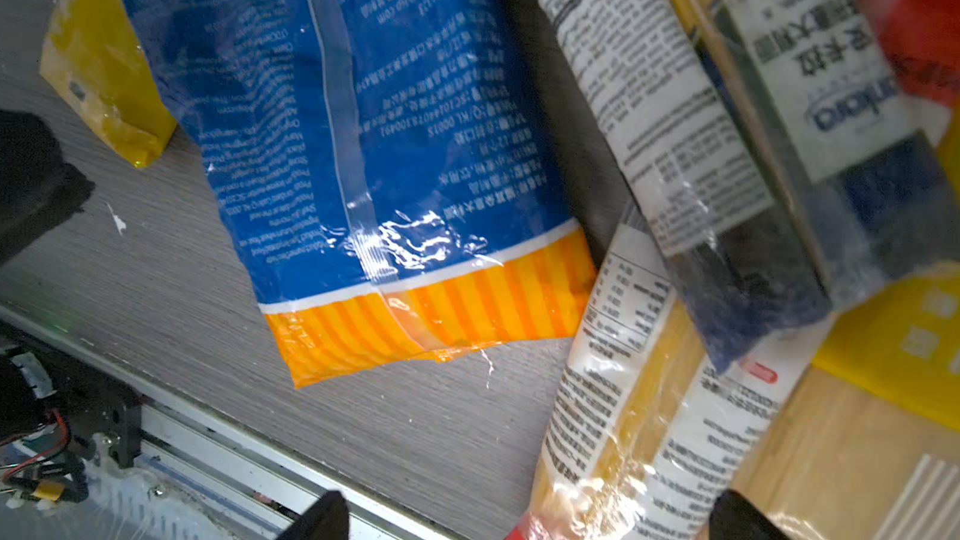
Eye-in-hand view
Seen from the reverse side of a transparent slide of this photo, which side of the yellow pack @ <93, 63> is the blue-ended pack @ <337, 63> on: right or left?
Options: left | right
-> left
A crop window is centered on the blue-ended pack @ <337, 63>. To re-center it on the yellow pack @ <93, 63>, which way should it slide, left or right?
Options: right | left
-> left
